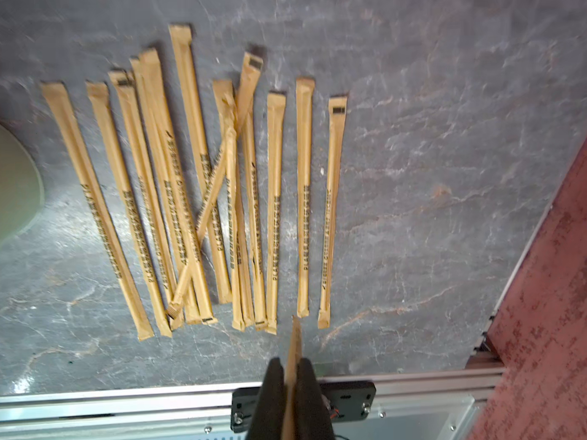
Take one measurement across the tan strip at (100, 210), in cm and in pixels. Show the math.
Actual size ~ 23.9 cm
Edge pixels: (51, 83), (150, 336)
Apparent size = sqrt((150 - 51)**2 + (336 - 83)**2) = 272 px
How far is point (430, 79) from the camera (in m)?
0.250
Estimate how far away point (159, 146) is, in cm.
23.3
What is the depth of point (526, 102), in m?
0.273
